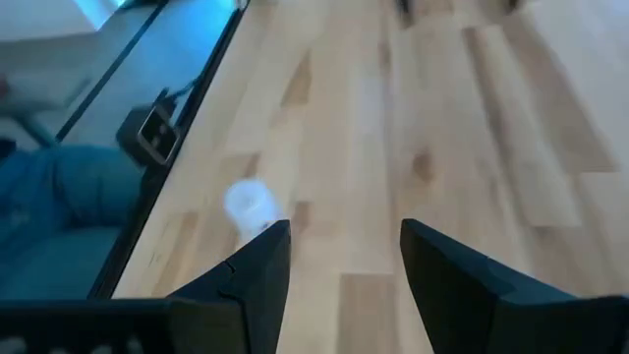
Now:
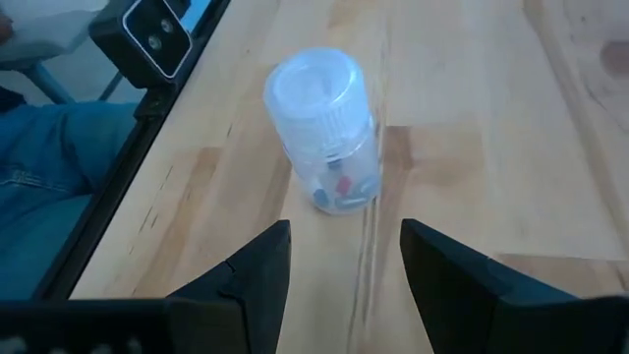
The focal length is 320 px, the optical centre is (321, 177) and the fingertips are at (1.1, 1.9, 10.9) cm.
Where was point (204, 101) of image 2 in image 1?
[186, 178]
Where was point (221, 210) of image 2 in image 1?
[199, 252]
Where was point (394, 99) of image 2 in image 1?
[300, 184]
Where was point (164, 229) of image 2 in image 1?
[165, 263]
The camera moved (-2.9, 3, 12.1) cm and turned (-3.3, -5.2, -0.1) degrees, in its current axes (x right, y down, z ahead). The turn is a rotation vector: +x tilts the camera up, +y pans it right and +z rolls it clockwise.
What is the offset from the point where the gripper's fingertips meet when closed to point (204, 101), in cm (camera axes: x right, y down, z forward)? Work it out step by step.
In image 1: (186, 178)
Lens distortion: small
With the camera's turn undone = (186, 178) rotated by (3.3, 5.2, 0.1) degrees = (219, 160)
Parallax in y = 160 - 101 = 59 px
Pixels from centre = 160 - 177 = -17 px
Depth = (focal length × move down - pixels from centre × move ahead) / parallax = (320 × 3 - (-17) × 12.1) / 59 = (960 - (-205.7)) / 59 = 1165.7 / 59 = 19.8 cm
Right of the camera = (x - centre x) × depth / focal length = (204 - 321) × 19.8 / 320 = -7.2 cm
Down from the camera = (y - centre y) × depth / focal length = (101 - 177) × 19.8 / 320 = -4.7 cm
From the fingertips = (right, down, depth) - fingertips = (-7.2, -4.7, 19.8) - (1.1, 1.9, 10.9) = (-8.3, -6.6, 8.9) cm
Between the fingers? no
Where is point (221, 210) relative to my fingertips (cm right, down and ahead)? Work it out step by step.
In image 1: (199, 252)
Lens distortion: small
With the camera's turn undone = (199, 252) rotated by (3.3, 5.2, 0.1) degrees = (232, 231)
Parallax in y = 231 - 210 = 21 px
Pixels from centre = 231 - 177 = 54 px
Depth = (focal length × move down - pixels from centre × move ahead) / parallax = (320 × 3 - 54 × 12.1) / 21 = (960 - 653.4) / 21 = 306.6 / 21 = 14.6 cm
Right of the camera = (x - centre x) × depth / focal length = (221 - 321) × 14.6 / 320 = -4.6 cm
Down from the camera = (y - centre y) × depth / focal length = (210 - 177) × 14.6 / 320 = 1.5 cm
From the fingertips = (right, down, depth) - fingertips = (-4.6, 1.5, 14.6) - (1.1, 1.9, 10.9) = (-5.7, -0.4, 3.7) cm
Between the fingers? no
